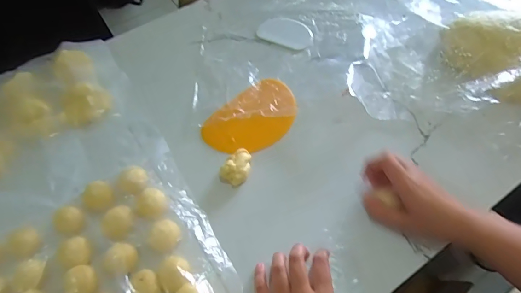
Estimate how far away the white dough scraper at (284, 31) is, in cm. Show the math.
Opposite edges: (259, 25), (312, 43)
Physical size ≈ 10.0 cm
Size in pixels = √((312 - 259)² + (43 - 25)²) = 56 px
Focal length ≈ 360 px
Depth = focal length × physical size / size in pixels = 360 × 10.0 / 56 = 64.3 cm
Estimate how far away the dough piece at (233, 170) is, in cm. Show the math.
Opposite edges: (247, 150), (223, 182)
Physical size ≈ 5.3 cm
Size in pixels = √((247 - 223)² + (182 - 150)²) = 40 px
Depth = focal length × physical size / size in pixels = 360 × 5.3 / 40 = 47.7 cm
